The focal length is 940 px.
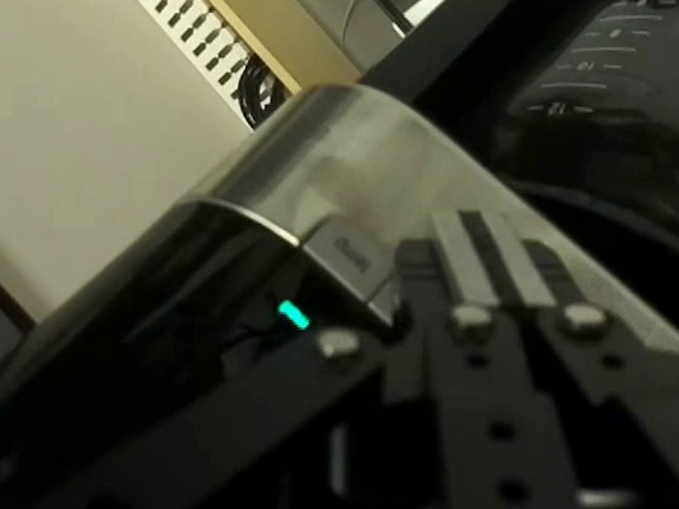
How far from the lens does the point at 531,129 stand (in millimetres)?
273

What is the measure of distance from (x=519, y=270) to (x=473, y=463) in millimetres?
58

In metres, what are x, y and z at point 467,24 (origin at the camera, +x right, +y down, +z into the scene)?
(0.041, -0.074, 0.299)

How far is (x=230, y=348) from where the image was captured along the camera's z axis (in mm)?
170

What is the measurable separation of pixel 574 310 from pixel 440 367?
0.03 m

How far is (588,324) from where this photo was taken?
0.13 m

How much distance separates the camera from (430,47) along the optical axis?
0.29 meters

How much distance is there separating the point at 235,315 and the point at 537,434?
0.271 feet

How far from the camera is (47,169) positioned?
1.757ft

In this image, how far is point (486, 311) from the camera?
0.13 meters

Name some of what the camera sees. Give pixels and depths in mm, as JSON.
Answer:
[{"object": "small silver button", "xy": [353, 252], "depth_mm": 177}]

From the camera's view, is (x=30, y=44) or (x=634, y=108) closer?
(x=634, y=108)

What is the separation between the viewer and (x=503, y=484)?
0.09 meters

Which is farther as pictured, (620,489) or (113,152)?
(113,152)

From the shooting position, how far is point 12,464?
0.15m

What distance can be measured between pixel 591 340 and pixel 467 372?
0.02 metres

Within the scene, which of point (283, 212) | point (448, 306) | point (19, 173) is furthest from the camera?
point (19, 173)

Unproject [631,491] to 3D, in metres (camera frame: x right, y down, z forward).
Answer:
(0.032, 0.026, 0.107)
